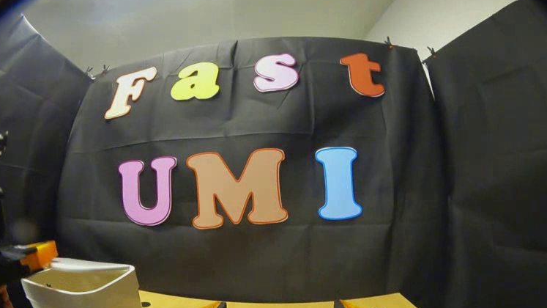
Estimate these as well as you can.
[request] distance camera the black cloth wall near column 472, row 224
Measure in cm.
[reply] 64.6 cm
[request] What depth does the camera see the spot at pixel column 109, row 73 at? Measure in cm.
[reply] 118.6 cm
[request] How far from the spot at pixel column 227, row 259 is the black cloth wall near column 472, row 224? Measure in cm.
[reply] 94.9 cm
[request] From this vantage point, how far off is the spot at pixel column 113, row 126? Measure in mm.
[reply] 989 mm
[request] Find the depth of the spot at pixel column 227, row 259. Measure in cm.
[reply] 75.8 cm
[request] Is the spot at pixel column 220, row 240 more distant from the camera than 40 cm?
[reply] yes
